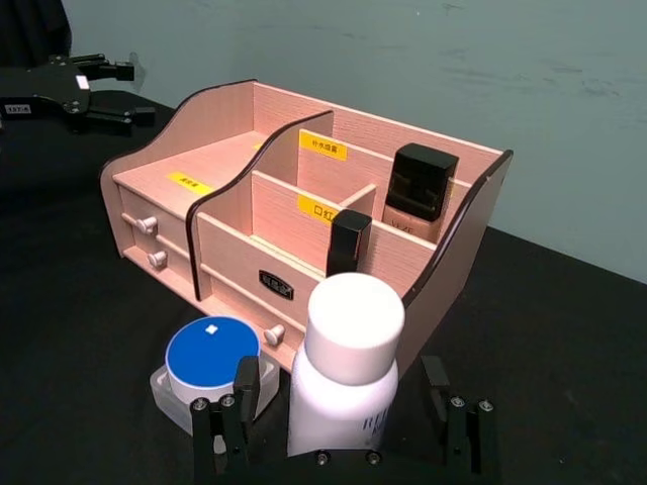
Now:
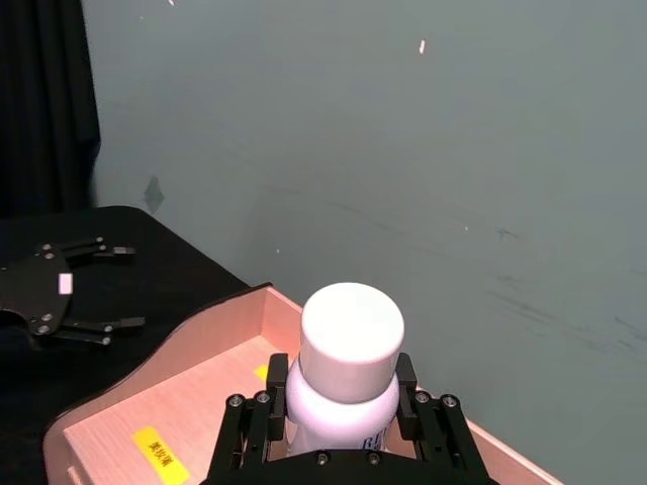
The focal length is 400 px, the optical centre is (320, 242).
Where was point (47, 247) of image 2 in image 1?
[60, 58]
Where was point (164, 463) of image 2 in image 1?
[193, 185]
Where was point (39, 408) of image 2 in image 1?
[85, 209]
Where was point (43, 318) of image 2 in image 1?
[73, 103]
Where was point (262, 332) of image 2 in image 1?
[255, 127]
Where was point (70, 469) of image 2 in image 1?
[123, 213]
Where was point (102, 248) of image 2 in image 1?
[105, 61]
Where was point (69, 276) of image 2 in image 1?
[84, 77]
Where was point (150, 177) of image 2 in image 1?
[129, 52]
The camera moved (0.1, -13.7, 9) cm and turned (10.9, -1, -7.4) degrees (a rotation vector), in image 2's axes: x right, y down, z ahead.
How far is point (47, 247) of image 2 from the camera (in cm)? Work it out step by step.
Same point in image 1: (60, 58)
Lens distortion: small
Corrected for the turn = (60, 58) rotated by (-10.9, 1, 7.4) degrees = (107, 117)
Parallax in y = 117 − 247 = -130 px
Pixels from centre = 117 − 242 = -125 px
Depth = (focal length × move down − pixels from centre × move ahead) / parallax = (400 × (-13.7) − (-125) × 9) / (-130) = (-5480 − (-1125)) / (-130) = -4355 / (-130) = 33.5 cm
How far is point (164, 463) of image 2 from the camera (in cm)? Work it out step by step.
Same point in image 1: (193, 185)
Lens distortion: small
Corrected for the turn = (193, 185) rotated by (-10.9, 1, 7.4) degrees = (206, 246)
Parallax in y = 246 − 463 = -217 px
Pixels from centre = 246 − 242 = 4 px
Depth = (focal length × move down − pixels from centre × move ahead) / parallax = (400 × (-13.7) − 4 × 9) / (-217) = (-5480 − 36) / (-217) = -5516 / (-217) = 25.4 cm
